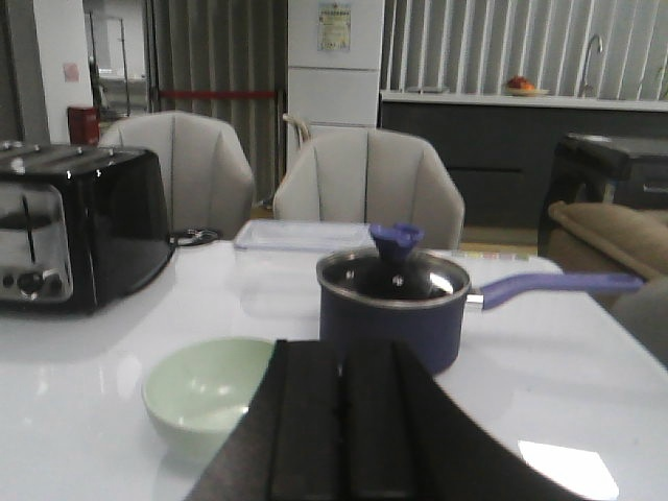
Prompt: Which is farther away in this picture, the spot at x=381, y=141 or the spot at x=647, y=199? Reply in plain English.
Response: Of the spot at x=381, y=141 and the spot at x=647, y=199, the camera is farther from the spot at x=647, y=199.

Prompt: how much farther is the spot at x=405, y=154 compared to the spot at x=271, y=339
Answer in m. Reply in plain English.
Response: In this image, the spot at x=405, y=154 is behind the spot at x=271, y=339 by roughly 0.760 meters.

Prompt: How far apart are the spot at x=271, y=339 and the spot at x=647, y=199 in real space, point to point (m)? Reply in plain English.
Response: The actual distance between the spot at x=271, y=339 and the spot at x=647, y=199 is close to 1.602 meters.

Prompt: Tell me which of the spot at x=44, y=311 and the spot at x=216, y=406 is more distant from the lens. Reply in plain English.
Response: As for the spot at x=44, y=311 and the spot at x=216, y=406, the farther away is the spot at x=44, y=311.

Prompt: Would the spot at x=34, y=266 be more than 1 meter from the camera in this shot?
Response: no

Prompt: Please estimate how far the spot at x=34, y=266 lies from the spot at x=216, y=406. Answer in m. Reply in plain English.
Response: In the real scene, the spot at x=34, y=266 and the spot at x=216, y=406 are separated by 0.309 meters, point to point.

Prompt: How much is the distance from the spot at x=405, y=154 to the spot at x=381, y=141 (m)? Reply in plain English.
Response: As the crow flies, the spot at x=405, y=154 to the spot at x=381, y=141 is 0.082 meters.

